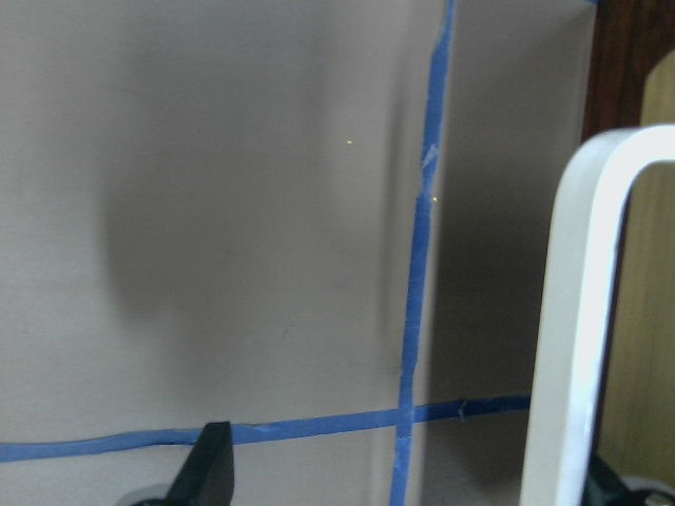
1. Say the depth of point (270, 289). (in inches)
Approximately 9.5 inches.
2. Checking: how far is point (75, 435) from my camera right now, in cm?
Approximately 22.0 centimetres.
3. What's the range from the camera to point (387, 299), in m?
Approximately 0.264 metres.
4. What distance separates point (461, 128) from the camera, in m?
Approximately 0.263 metres.
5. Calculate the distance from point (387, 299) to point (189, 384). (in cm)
Approximately 10.9 centimetres.
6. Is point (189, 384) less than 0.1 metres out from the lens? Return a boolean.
False
